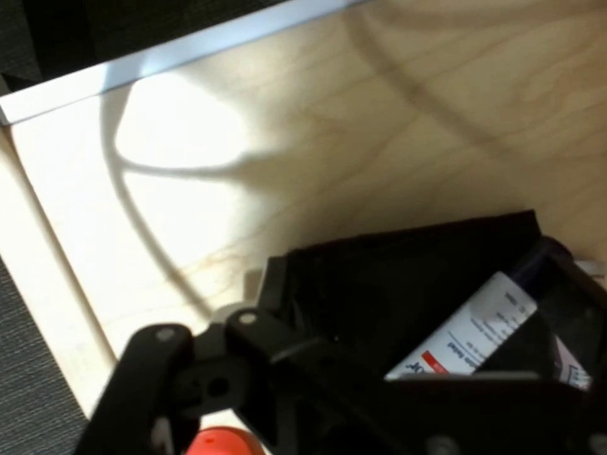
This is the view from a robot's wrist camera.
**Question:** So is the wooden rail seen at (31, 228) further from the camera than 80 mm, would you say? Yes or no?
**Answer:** yes

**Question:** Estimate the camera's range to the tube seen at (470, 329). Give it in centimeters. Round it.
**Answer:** 16 cm

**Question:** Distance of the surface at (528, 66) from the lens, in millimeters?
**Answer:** 171 mm

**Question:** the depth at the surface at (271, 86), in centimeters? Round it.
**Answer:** 17 cm

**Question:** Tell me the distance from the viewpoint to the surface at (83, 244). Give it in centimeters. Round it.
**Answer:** 18 cm

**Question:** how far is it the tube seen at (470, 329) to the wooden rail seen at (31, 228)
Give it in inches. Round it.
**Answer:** 6 in

